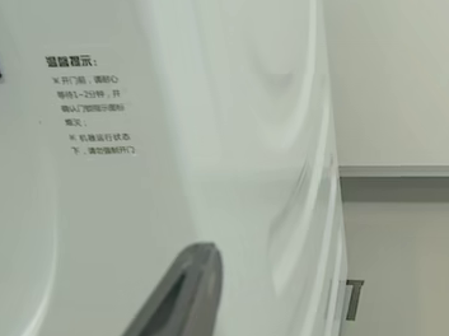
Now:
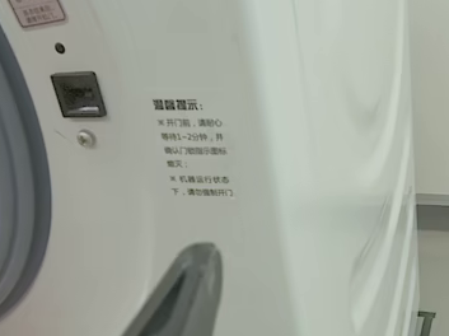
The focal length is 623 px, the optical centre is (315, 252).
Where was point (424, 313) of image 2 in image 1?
[352, 282]
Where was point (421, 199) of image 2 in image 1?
[345, 170]
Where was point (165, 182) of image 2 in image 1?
[65, 142]
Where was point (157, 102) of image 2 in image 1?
[50, 59]
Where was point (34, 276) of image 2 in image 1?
out of view
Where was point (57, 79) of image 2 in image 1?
out of view
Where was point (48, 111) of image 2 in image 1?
out of view
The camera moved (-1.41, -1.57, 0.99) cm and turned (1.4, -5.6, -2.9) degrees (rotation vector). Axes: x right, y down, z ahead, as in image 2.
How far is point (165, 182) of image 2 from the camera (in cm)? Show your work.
Same point in image 1: (65, 142)
Lens distortion: small
Corrected for the turn = (65, 142) rotated by (-1.4, 5.6, 2.9) degrees = (139, 150)
Parallax in y = 150 - 182 = -32 px
Pixels from centre = 150 - 252 = -102 px
Depth = (focal length * move down - pixels from centre * move ahead) / parallax = (623 * (-1.57) - (-102) * 0.99) / (-32) = (-978.11 - (-100.98)) / (-32) = -877.13 / (-32) = 27.4 cm
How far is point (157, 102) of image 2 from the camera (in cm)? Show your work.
Same point in image 1: (50, 59)
Lens distortion: small
Corrected for the turn = (50, 59) rotated by (-1.4, 5.6, 2.9) degrees = (130, 71)
Parallax in y = 71 - 102 = -31 px
Pixels from centre = 71 - 252 = -181 px
Depth = (focal length * move down - pixels from centre * move ahead) / parallax = (623 * (-1.57) - (-181) * 0.99) / (-31) = (-978.11 - (-179.19)) / (-31) = -798.92 / (-31) = 25.8 cm
